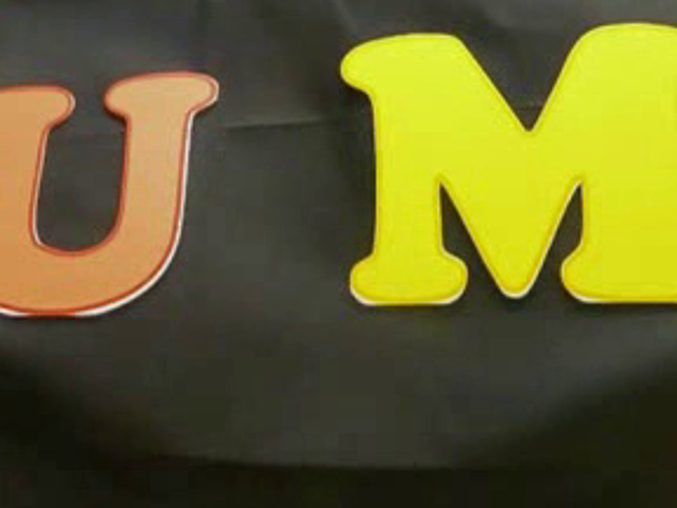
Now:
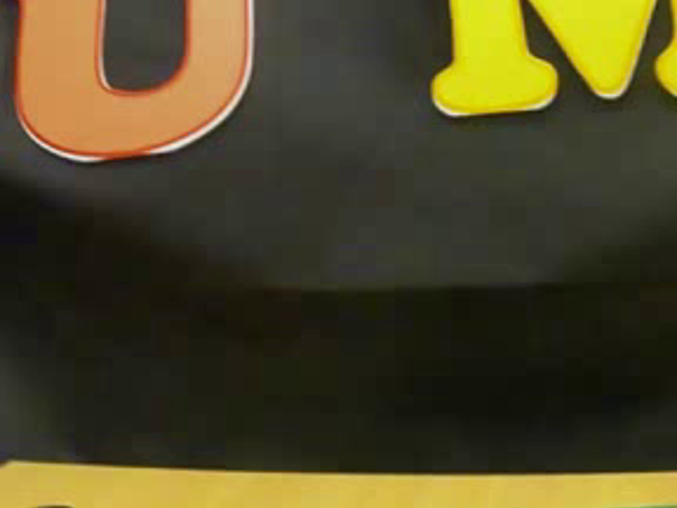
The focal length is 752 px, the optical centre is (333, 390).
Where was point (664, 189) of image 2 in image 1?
[557, 383]
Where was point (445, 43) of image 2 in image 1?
[367, 232]
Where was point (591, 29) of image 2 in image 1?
[504, 229]
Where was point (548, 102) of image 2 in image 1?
[457, 297]
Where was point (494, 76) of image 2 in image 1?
[409, 269]
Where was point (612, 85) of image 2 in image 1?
[518, 286]
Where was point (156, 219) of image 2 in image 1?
[72, 379]
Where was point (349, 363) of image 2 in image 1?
out of view
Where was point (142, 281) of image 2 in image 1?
[58, 436]
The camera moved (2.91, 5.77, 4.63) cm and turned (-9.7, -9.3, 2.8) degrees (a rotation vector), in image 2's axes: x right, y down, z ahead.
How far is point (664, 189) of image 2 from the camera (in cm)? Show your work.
Match in image 1: (557, 383)
Lens distortion: too large to triangulate
Estimated depth ≈ 53.2 cm
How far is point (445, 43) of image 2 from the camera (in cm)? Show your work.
Match in image 1: (367, 232)
Lens distortion: too large to triangulate
Estimated depth ≈ 56.5 cm
